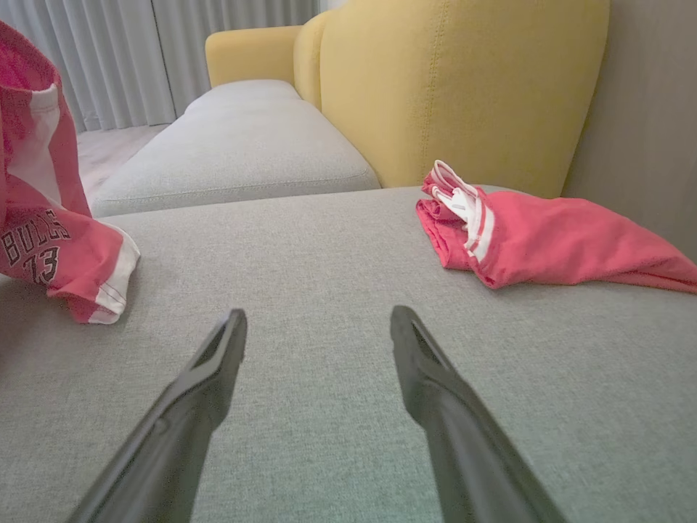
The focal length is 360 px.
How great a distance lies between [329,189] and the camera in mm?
685

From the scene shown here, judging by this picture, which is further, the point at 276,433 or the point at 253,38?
the point at 253,38

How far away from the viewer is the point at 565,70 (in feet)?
1.926

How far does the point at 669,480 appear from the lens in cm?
16.6

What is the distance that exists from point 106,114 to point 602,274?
13.777ft

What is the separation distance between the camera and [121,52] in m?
3.140

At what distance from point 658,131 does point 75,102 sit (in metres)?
4.185

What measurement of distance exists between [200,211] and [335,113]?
930mm

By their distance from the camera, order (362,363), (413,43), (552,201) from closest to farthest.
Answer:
(362,363) → (552,201) → (413,43)

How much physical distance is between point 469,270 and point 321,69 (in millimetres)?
1465

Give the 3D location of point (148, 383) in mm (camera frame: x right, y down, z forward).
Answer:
(-116, 70, 192)

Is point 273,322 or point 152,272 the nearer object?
point 273,322

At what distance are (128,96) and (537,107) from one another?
12.574 ft

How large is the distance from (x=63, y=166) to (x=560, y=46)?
0.659 metres

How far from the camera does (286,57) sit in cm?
261.8

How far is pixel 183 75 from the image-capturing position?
3.346 m

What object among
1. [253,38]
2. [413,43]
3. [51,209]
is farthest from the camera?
[253,38]

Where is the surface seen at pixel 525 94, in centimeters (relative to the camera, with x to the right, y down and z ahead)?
(27.1, -25.6, 59.4)

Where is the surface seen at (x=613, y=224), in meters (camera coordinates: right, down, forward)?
(0.227, -0.031, 0.327)

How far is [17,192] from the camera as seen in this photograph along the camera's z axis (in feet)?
0.770

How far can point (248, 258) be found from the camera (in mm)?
304

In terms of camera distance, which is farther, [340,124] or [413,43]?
[340,124]

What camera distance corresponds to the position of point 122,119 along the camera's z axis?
337.3 centimetres
